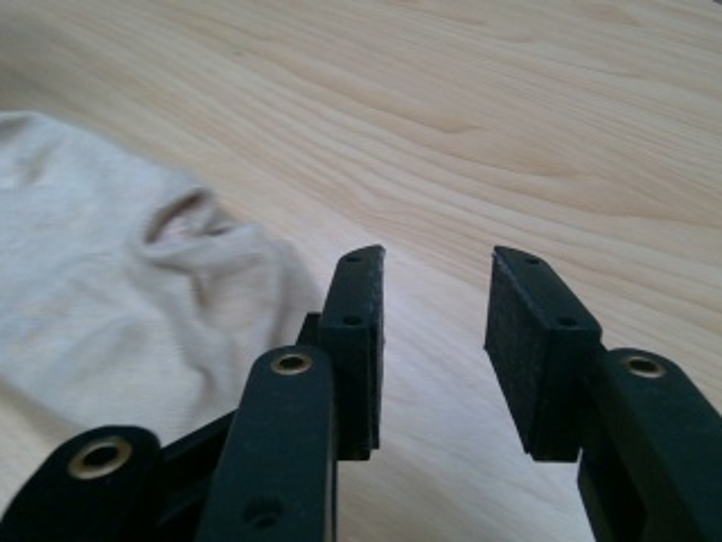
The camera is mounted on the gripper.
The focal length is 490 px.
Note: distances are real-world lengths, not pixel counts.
* **distance between point (x=86, y=213) and point (x=215, y=448):** 0.16 m
* **point (x=495, y=98) distance from viewpoint:** 0.24 m
* **point (x=86, y=213) depth (from camera):** 0.19 m
* **point (x=215, y=448) camera range:** 0.07 m
* **measured distance point (x=296, y=30) to point (x=400, y=380):** 0.22 m
* **range to point (x=100, y=53):** 0.27 m
* **point (x=152, y=416) range from camera:** 0.14 m
* **point (x=296, y=30) distance to camera:** 0.29 m
